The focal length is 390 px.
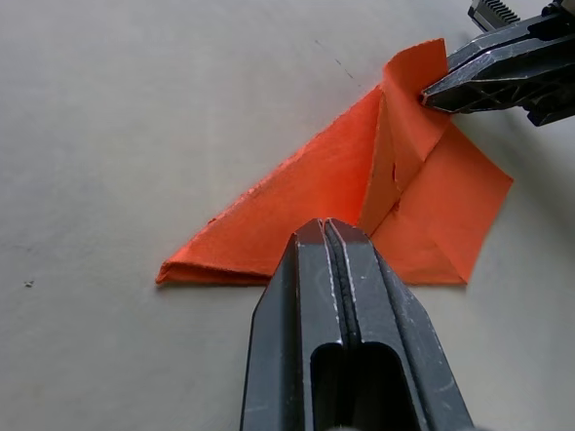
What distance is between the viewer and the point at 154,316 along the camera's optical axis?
9.0cm

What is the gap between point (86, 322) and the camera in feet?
0.27

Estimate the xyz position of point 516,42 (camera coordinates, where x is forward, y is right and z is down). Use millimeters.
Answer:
(155, 95, -72)

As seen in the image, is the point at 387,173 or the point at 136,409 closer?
the point at 136,409

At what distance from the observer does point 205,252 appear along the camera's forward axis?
0.09 metres

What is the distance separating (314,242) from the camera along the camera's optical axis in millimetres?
76

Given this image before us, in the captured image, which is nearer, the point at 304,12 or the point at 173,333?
the point at 173,333

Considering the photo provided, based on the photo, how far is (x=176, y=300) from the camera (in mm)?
93

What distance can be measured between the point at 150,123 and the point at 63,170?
0.03 m

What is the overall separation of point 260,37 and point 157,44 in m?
0.04

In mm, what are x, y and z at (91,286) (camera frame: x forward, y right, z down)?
(86, -44, 16)

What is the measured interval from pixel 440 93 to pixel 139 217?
124mm

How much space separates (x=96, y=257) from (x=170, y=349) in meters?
0.03

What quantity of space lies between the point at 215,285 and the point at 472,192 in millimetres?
113

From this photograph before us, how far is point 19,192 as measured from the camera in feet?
0.28

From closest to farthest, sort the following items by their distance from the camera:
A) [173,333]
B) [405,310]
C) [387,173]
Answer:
1. [405,310]
2. [173,333]
3. [387,173]

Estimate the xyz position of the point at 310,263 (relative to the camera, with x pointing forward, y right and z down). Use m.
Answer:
(0.071, 0.004, 0.009)

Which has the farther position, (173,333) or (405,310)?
(173,333)

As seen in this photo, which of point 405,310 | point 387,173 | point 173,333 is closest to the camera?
point 405,310

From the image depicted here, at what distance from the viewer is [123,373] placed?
0.08 meters

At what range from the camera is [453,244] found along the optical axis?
137 millimetres

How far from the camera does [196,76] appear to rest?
0.12 metres

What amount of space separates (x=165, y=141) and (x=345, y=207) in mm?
54
